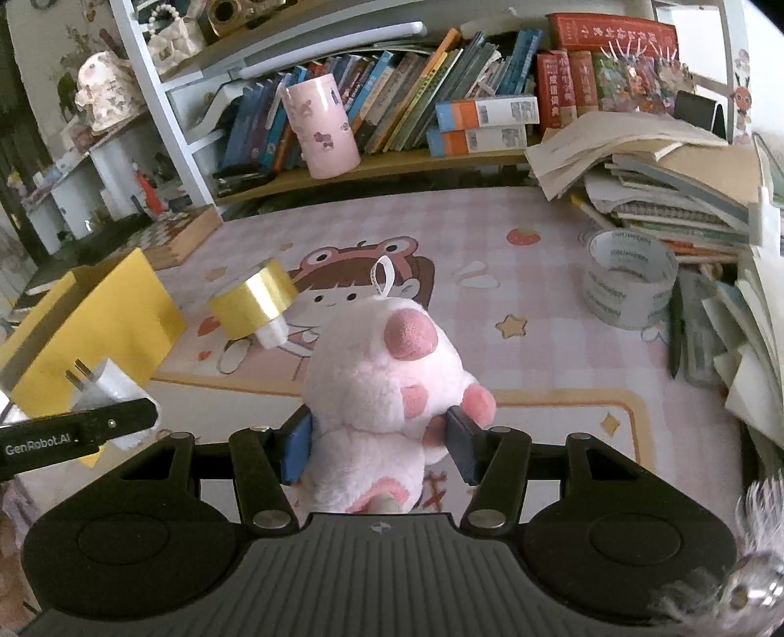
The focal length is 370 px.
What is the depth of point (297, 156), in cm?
61.3
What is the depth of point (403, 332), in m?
0.12
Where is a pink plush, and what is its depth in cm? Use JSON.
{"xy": [387, 382], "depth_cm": 11.8}
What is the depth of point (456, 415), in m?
0.12
